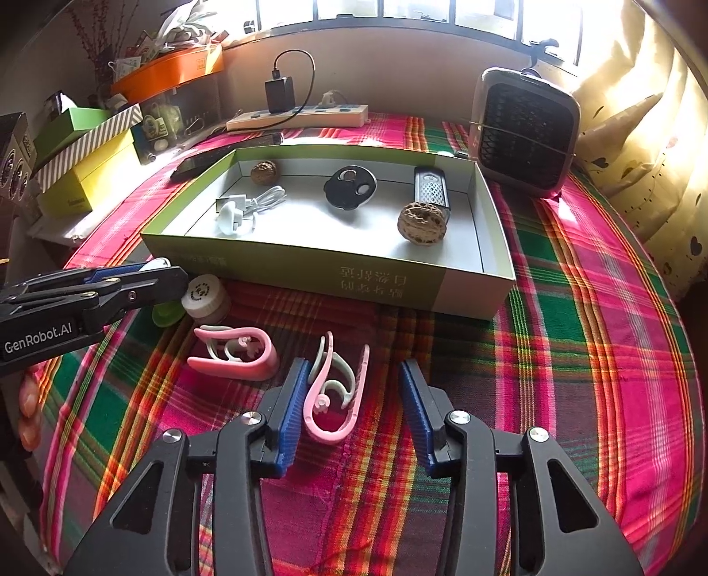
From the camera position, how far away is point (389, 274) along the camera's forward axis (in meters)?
0.132

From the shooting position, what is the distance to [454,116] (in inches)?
17.20

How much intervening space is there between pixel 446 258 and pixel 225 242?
0.139 m

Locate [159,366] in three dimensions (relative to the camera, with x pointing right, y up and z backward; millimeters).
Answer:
(-115, -41, -130)

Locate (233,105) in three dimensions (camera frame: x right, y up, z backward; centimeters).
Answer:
(-29.9, 48.4, -51.6)

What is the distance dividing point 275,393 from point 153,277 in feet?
0.307

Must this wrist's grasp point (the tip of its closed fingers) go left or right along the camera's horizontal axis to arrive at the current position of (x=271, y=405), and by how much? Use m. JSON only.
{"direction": "left", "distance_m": 0.028}

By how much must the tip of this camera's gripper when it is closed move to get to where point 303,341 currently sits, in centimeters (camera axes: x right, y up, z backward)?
(-2.7, 1.3, -1.2)

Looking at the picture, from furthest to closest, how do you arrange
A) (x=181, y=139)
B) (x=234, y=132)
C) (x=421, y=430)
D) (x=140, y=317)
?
(x=181, y=139)
(x=234, y=132)
(x=140, y=317)
(x=421, y=430)

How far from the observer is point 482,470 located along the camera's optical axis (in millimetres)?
53

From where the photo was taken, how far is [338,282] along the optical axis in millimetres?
145

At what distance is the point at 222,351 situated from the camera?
125mm

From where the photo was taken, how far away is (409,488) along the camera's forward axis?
9.3cm

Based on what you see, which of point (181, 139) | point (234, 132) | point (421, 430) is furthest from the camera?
point (181, 139)

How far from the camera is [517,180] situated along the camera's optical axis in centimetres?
23.2

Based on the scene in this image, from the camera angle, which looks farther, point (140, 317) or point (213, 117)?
point (213, 117)

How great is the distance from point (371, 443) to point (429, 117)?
562 millimetres

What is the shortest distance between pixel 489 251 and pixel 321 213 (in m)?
0.129

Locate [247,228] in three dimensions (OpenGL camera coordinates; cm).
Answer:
(-8.3, 5.5, -20.1)

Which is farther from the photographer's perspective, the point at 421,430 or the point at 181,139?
the point at 181,139

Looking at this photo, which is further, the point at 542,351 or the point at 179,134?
the point at 179,134

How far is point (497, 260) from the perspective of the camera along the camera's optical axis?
14.3cm

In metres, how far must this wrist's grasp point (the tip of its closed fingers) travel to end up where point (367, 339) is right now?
0.020

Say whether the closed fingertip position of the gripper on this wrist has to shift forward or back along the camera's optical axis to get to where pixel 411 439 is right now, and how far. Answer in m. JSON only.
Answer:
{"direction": "back", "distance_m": 0.021}

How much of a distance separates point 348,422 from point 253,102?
701 millimetres

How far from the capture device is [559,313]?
0.478ft

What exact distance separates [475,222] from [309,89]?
51.3 centimetres
